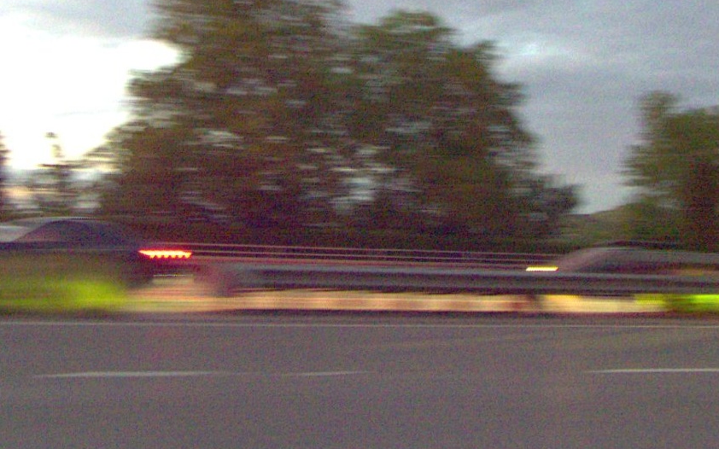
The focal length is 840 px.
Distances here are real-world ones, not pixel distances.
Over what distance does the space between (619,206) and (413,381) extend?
176 feet

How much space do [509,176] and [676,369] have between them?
3067cm

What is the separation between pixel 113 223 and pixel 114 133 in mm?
3481

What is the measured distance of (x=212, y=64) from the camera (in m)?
34.1

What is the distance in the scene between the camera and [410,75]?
39.1 metres

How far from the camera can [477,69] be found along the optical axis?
122 feet

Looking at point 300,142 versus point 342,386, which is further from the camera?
point 300,142

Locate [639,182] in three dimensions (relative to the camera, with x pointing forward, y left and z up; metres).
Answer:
(55.94, -17.07, 2.52)

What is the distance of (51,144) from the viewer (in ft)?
124

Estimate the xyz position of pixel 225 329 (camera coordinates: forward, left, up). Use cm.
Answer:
(1058, 172, -129)

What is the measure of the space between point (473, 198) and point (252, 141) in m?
9.64

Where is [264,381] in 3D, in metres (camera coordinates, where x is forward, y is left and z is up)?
(7.50, 0.86, -1.36)

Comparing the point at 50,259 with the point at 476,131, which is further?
the point at 476,131

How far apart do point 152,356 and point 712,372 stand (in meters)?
5.91

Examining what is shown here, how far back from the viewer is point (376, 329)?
456 inches

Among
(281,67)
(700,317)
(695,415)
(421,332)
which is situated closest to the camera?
(695,415)

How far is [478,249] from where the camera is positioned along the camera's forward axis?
39.9 metres

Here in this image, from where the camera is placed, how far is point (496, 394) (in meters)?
7.53

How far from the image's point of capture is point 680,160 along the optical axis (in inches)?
2110

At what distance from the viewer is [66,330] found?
389 inches

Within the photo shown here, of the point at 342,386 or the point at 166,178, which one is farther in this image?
the point at 166,178

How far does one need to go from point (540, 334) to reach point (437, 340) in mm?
1910

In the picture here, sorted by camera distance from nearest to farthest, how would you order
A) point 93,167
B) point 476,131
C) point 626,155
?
point 93,167, point 476,131, point 626,155
